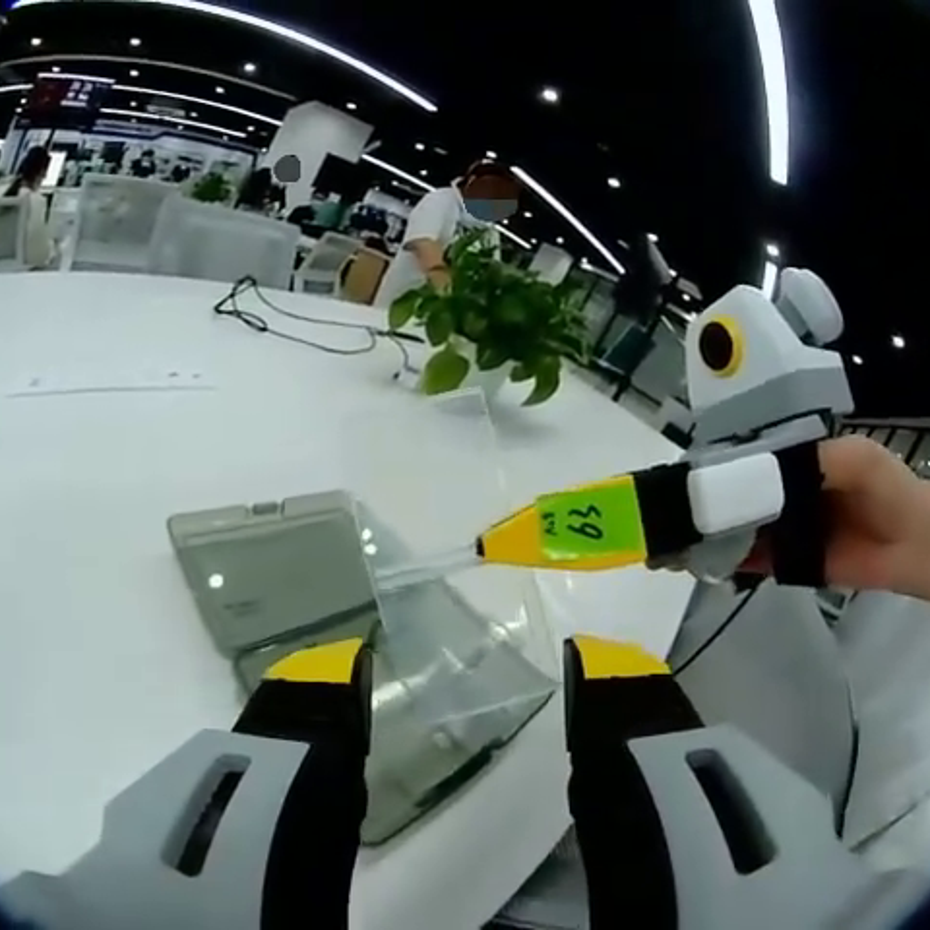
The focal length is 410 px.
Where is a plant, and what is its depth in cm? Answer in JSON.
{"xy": [522, 320], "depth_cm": 59.6}
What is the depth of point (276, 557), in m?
0.25
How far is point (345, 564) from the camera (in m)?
0.28
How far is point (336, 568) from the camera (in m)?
0.27
